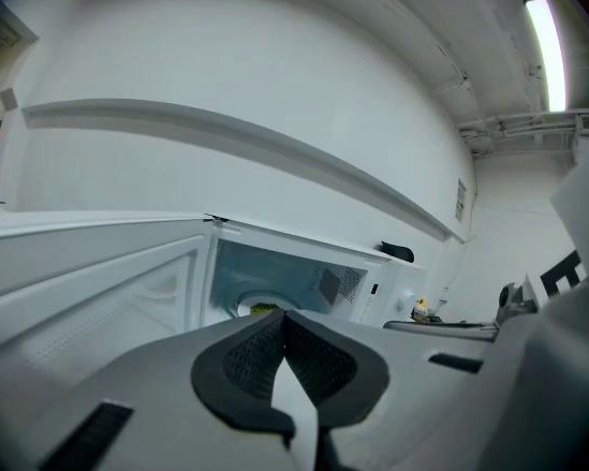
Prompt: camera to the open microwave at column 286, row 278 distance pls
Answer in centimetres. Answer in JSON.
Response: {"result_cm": 54.9}

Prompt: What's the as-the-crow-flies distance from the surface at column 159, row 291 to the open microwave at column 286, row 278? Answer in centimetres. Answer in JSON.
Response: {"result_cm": 44.3}

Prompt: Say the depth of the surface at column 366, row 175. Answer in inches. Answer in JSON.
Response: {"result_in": 42.6}

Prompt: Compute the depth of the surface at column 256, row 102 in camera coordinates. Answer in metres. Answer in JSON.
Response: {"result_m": 0.723}

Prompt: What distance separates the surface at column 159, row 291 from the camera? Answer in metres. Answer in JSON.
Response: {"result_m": 0.129}

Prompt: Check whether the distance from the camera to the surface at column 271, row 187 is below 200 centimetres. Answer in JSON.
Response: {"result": true}

